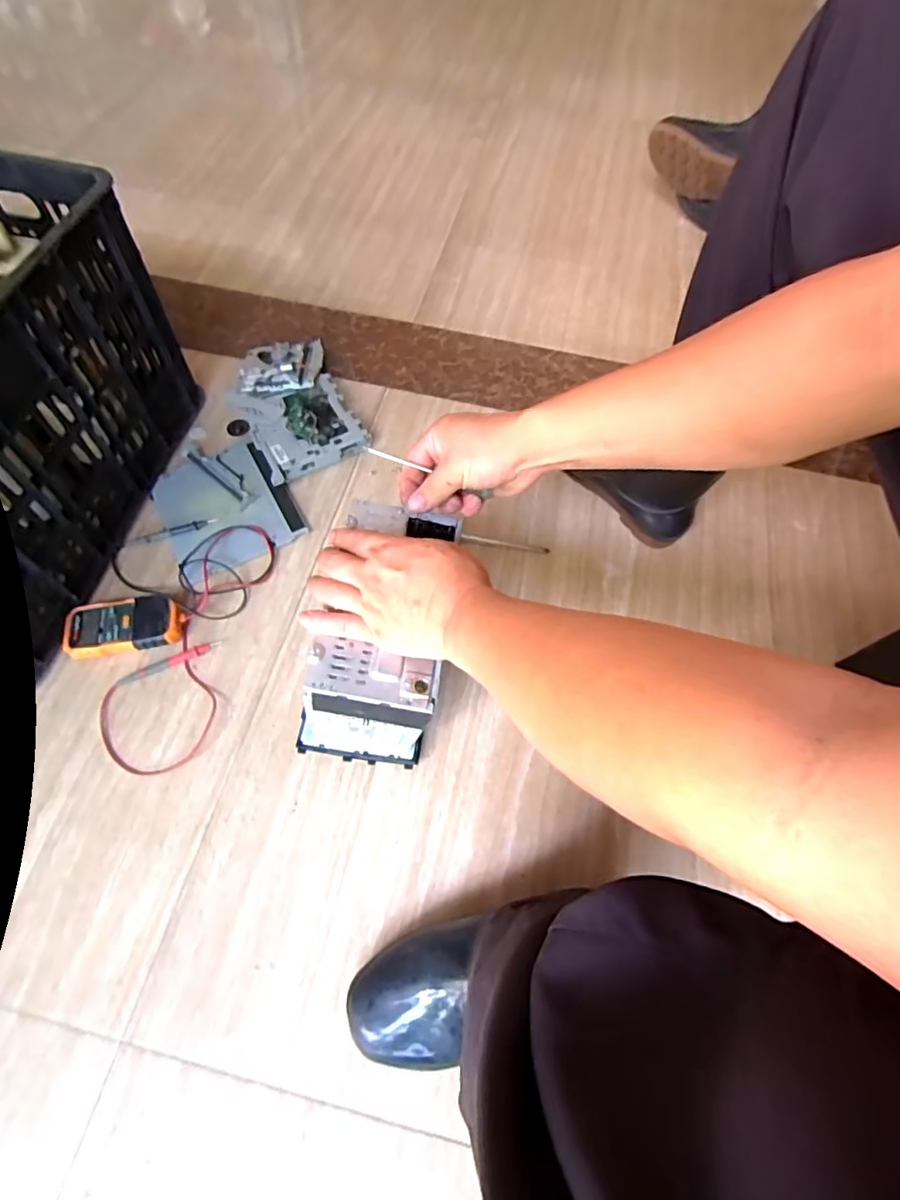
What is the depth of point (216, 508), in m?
0.70
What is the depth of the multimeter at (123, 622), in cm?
62.2
